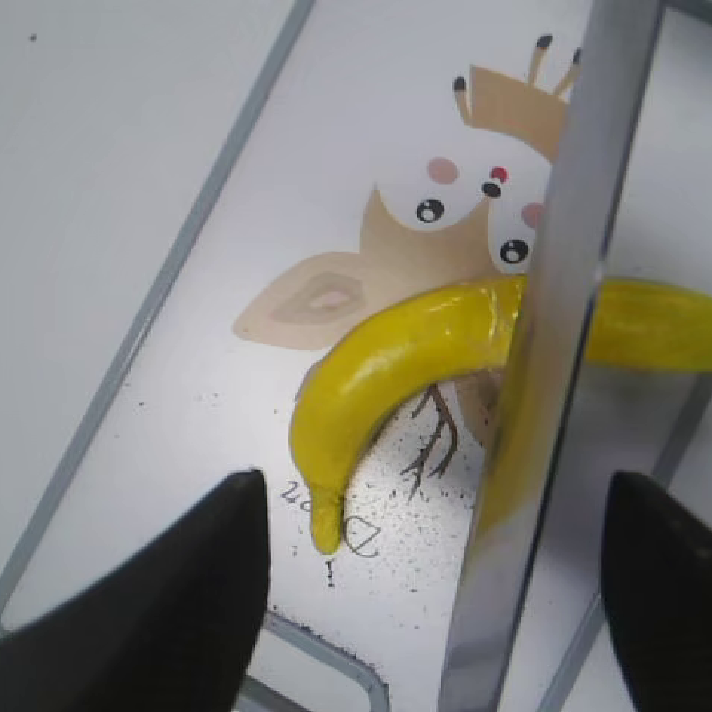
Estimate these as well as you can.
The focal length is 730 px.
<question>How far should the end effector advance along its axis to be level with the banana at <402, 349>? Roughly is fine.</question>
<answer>14 centimeters</answer>
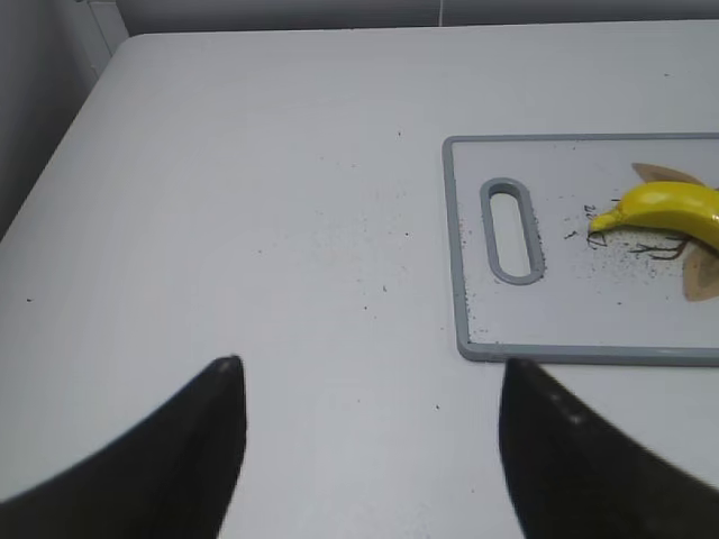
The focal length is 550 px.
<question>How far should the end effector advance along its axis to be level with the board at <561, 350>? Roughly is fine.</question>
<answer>22 centimeters</answer>
